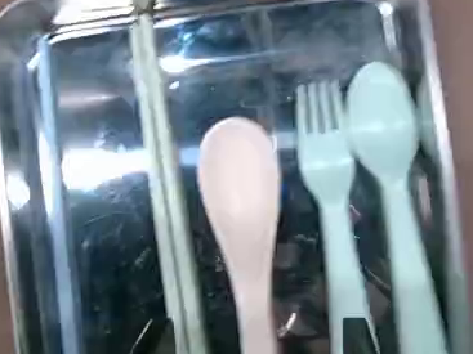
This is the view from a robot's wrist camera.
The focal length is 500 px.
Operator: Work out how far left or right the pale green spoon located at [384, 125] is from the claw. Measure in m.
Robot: Roughly 0.054 m to the right.
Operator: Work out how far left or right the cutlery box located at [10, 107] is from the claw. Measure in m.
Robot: Roughly 0.129 m to the left.
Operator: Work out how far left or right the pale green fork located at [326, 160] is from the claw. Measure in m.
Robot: Roughly 0.026 m to the right.
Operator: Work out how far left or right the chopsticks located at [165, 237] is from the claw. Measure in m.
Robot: Roughly 0.053 m to the left.
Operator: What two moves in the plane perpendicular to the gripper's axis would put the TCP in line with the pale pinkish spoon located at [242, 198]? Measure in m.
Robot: Shift 0.014 m to the left and 0.026 m up.
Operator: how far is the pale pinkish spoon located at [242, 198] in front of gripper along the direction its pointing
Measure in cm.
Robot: The pale pinkish spoon located at [242, 198]: 8.8 cm.
